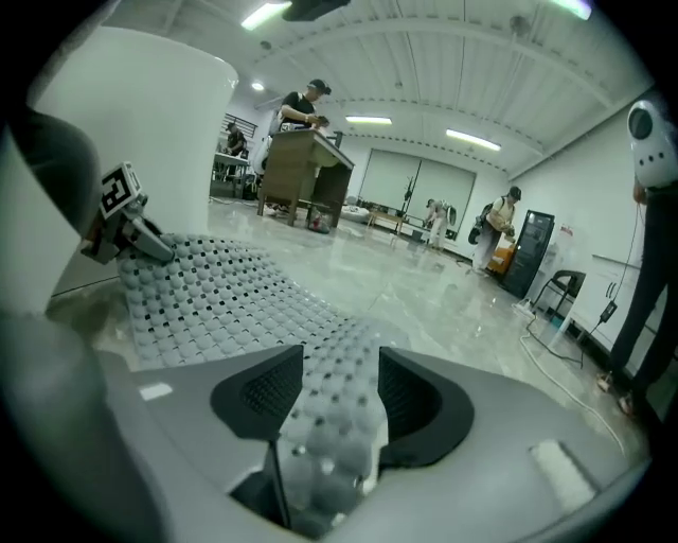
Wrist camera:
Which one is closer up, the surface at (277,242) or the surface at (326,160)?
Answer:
surface at (277,242)
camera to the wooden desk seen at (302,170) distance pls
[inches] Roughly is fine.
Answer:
39
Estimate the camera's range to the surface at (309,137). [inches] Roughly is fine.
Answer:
36
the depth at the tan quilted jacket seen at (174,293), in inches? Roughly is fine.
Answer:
not found
